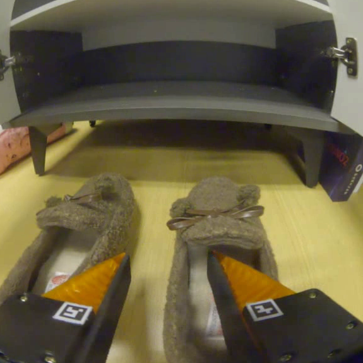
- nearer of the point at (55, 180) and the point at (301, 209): the point at (301, 209)
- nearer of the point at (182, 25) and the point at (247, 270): the point at (247, 270)
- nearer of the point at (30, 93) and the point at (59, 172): the point at (30, 93)
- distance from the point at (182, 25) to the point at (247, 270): 0.54 meters
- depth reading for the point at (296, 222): 0.25 meters
